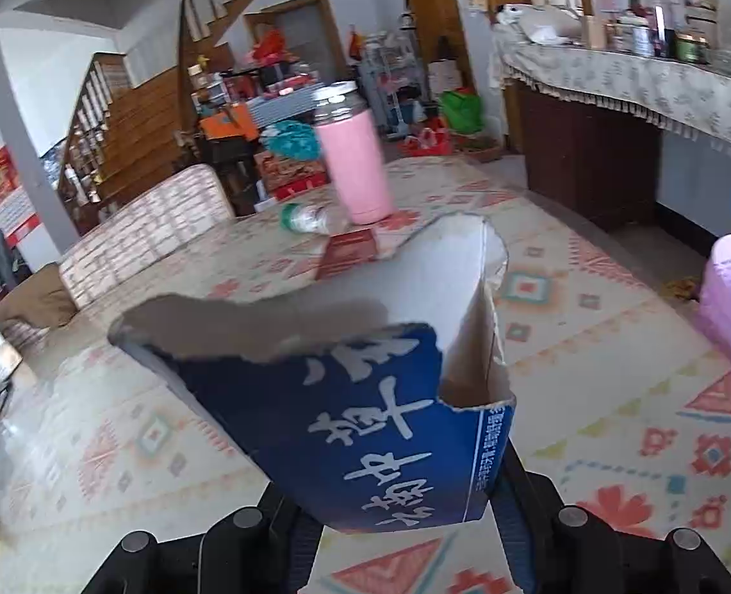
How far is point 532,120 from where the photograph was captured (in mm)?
1431

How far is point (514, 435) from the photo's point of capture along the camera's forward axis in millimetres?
223

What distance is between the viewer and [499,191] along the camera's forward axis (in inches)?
19.30

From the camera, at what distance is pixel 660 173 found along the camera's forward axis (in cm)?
137.7

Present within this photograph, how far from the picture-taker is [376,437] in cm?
6.1

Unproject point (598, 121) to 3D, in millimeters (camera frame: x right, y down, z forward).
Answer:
(846, -695, 1195)

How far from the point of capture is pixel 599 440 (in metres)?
0.198

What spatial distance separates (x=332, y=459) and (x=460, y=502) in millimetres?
41

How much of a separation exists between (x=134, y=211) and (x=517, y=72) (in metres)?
1.462

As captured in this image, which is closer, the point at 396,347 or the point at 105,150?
the point at 396,347

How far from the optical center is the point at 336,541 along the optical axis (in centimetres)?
20.2

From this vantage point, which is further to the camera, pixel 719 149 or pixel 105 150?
pixel 105 150

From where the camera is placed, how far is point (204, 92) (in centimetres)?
246.4

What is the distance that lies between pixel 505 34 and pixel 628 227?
1.056 meters

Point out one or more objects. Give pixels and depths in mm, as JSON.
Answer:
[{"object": "torn blue carton", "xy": [348, 400], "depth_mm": 55}, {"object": "patterned table", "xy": [605, 464], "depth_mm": 184}]

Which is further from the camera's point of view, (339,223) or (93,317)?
(93,317)

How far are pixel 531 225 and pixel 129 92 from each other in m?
5.090

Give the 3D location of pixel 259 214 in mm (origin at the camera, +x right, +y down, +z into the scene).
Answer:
(-196, -153, 695)
